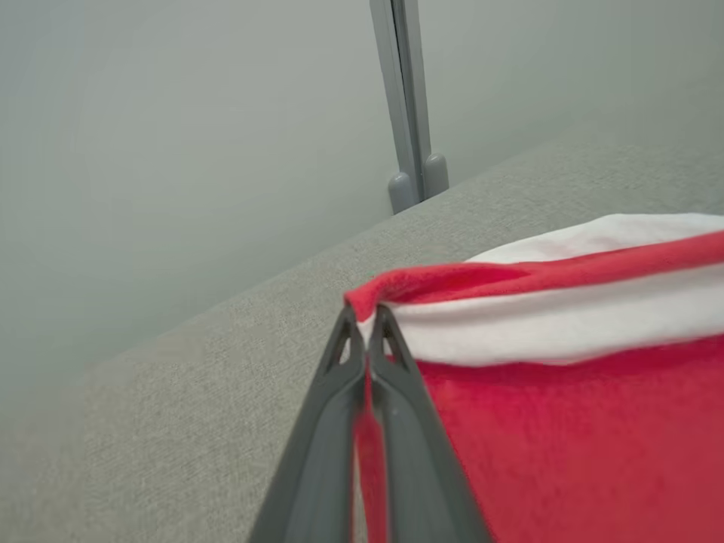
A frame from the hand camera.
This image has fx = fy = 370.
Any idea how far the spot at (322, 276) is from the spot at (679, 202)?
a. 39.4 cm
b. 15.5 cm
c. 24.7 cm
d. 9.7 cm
c. 24.7 cm
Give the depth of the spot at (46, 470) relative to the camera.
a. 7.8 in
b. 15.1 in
a. 7.8 in
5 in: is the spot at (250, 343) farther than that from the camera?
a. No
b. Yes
b. Yes
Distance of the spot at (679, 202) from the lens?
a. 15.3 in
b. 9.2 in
b. 9.2 in
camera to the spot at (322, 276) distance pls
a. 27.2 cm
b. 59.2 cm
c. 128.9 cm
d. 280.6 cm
a. 27.2 cm
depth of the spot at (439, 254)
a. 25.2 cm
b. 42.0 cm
a. 25.2 cm
